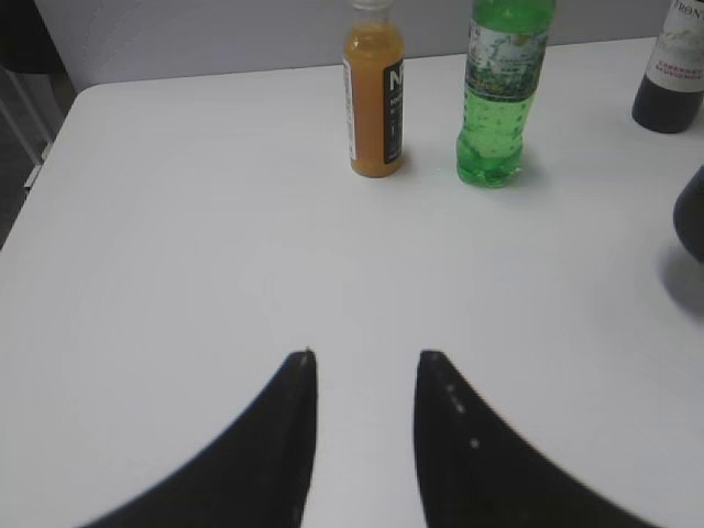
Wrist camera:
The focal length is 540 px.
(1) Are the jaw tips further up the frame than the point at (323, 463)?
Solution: Yes.
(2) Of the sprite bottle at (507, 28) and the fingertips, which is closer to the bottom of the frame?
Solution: The fingertips are nearer the bottom of the frame than the sprite bottle at (507, 28).
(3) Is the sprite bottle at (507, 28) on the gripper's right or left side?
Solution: Easy: right.
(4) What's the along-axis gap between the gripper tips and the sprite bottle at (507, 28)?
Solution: 30.4cm more.
